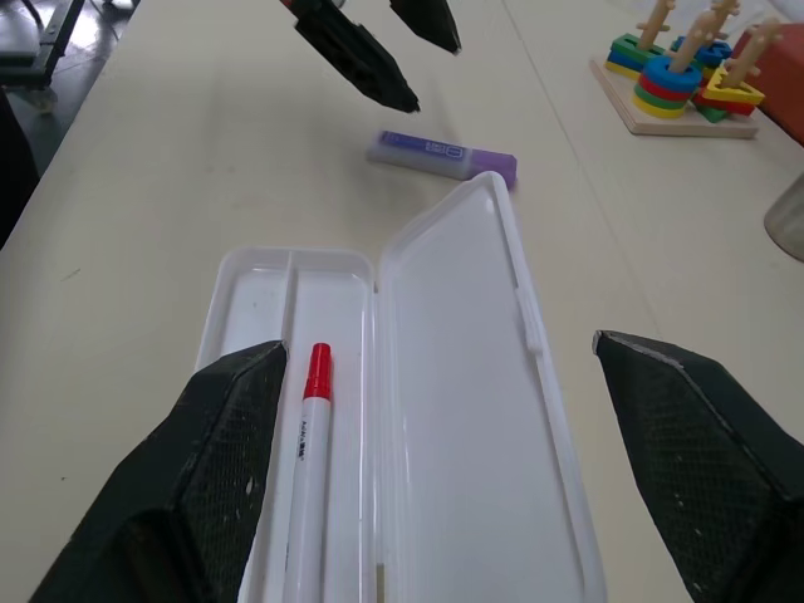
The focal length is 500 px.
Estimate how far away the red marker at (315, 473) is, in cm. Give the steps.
Real size ≈ 1.5 cm
Opposite edges: (296, 472), (328, 474)
Apparent size = √((328 - 296)² + (474 - 472)²) = 32 px
Distance = focal length · real size / apparent size = 500 · 1.5 / 32 = 23.4 cm
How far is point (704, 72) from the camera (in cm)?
49.1
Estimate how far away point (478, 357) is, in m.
0.203
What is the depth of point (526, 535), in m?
0.159
